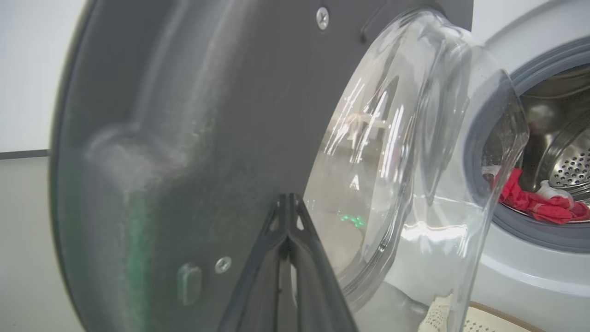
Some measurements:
Prompt: Does the point at <507, 40> or the point at <532, 264> sit farther from the camera?
Response: It's the point at <532, 264>.

Prompt: Does the point at <508, 238> or the point at <478, 300> sit farther from the camera?
Response: It's the point at <478, 300>.

Prompt: Does the point at <542, 278> or the point at <502, 52> sit farther from the camera?
Response: It's the point at <542, 278>.

Prompt: Estimate the distance between the camera and the point at <517, 300>.
Response: The point at <517, 300> sits about 39.8 centimetres away.

